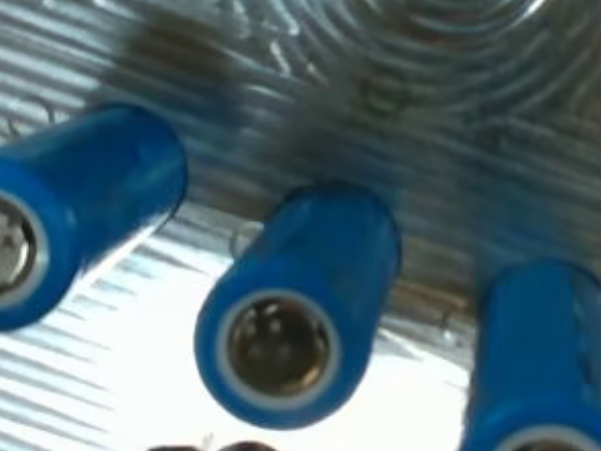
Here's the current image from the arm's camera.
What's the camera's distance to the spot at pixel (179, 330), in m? It's 0.173m away.
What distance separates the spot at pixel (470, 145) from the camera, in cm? Its depth is about 16.3cm.
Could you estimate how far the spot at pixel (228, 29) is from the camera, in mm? I'd estimate 161mm.
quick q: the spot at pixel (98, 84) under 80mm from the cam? No
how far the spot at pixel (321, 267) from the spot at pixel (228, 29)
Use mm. Roughly 44mm in a straight line.
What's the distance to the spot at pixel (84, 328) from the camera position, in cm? Its depth is about 17.4cm.
